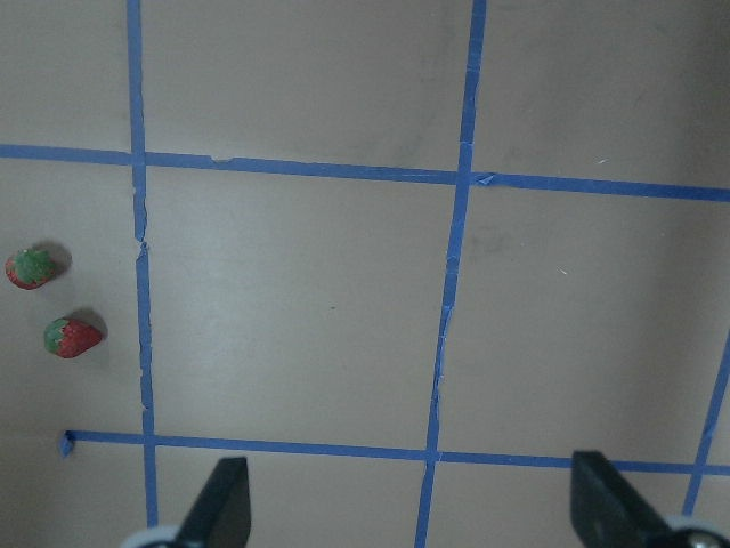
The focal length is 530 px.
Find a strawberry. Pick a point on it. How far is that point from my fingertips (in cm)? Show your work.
Where the fingertips would meet: pixel (407, 466), depth ≈ 16.0 cm
Strawberry: pixel (70, 337), depth ≈ 39.9 cm
Forward = object depth - fingertip depth = 39.9 - 16.0 = 23.9 cm
Right of the fingertips ≈ -23.6 cm
Down from the fingertips ≈ -1.1 cm
Straight-line distance = √(forward² + right² + down²) = √(23.9² + (-23.6)² + (-1.1)²) = 33.6 cm
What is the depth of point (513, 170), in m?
0.395
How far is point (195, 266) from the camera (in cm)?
41.3
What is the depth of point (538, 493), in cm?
46.7
